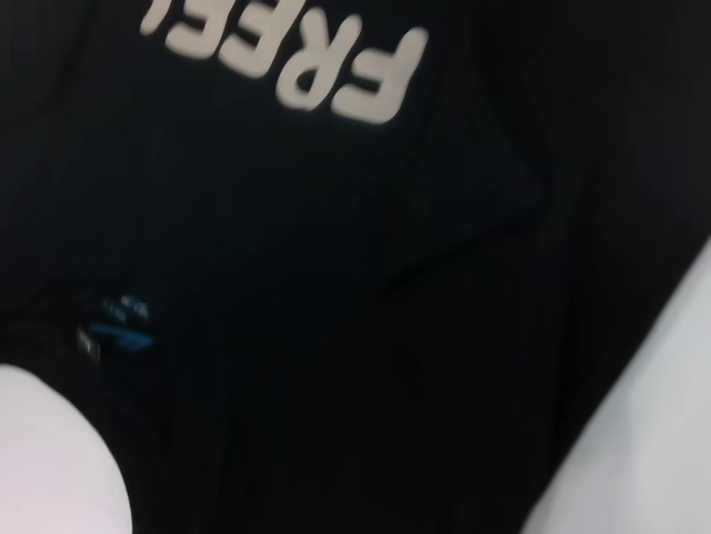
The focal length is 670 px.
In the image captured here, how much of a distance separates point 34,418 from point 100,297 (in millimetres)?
67

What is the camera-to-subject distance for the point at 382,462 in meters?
0.259

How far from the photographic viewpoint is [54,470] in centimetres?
32.3

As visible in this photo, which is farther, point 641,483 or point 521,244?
point 521,244

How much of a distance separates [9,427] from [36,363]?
3.4 cm

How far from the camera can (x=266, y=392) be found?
0.290 meters

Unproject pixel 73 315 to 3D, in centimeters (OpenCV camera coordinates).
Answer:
(-14.8, 2.4, 34.9)

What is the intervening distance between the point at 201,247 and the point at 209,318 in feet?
0.123

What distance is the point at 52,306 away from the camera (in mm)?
356

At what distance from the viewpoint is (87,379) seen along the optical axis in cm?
33.2

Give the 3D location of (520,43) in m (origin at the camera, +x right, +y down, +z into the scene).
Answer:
(0.068, -0.096, 0.291)

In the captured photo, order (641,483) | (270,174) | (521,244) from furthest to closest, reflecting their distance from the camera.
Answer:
1. (270,174)
2. (521,244)
3. (641,483)

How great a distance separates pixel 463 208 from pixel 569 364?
77 millimetres

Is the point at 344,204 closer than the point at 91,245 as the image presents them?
Yes

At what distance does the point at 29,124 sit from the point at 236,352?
0.213m

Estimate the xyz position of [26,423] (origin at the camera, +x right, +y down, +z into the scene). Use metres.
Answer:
(-0.168, 0.077, 0.340)

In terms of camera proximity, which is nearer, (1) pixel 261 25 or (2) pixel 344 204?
(2) pixel 344 204

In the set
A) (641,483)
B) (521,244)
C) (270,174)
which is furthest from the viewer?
(270,174)

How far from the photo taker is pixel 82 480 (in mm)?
315

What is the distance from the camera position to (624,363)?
9.31 inches

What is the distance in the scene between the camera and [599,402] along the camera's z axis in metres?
0.235

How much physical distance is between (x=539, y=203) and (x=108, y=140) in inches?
9.46

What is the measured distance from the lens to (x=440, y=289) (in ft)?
0.890
